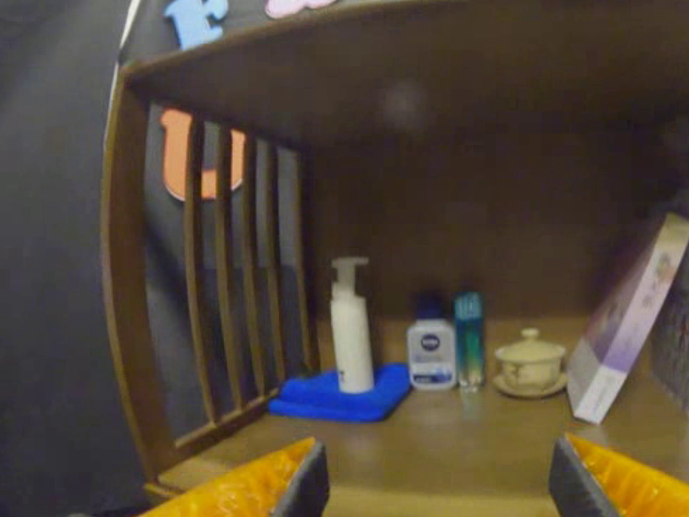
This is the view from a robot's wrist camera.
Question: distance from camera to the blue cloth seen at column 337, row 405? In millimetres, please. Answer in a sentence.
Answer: The blue cloth seen at column 337, row 405 has a depth from the camera of 478 mm.

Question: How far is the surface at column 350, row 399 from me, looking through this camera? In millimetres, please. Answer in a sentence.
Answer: The depth of the surface at column 350, row 399 is 477 mm.

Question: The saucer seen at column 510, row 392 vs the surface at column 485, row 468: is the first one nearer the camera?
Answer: no

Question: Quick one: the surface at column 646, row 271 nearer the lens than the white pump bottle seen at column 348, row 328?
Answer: yes

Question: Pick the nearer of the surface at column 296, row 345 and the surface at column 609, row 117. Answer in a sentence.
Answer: The nearer to the camera, of the surface at column 296, row 345 and the surface at column 609, row 117, is the surface at column 609, row 117.

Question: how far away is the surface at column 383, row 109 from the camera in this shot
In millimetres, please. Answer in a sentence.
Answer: The photo places the surface at column 383, row 109 at a depth of 459 mm.

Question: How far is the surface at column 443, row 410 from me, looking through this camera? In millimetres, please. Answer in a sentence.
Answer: By my estimate, the surface at column 443, row 410 is 467 mm from the camera.

